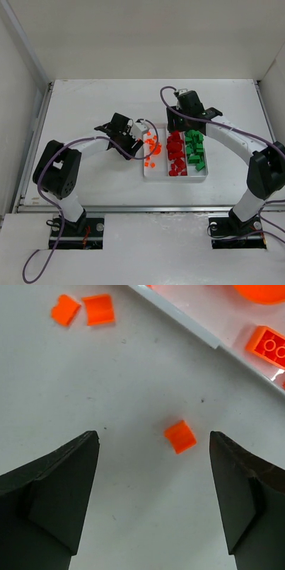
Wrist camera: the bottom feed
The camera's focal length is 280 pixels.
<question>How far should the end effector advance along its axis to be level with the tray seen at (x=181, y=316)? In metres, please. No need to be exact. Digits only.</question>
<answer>0.03</answer>
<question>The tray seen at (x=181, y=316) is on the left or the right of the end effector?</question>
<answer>right</answer>
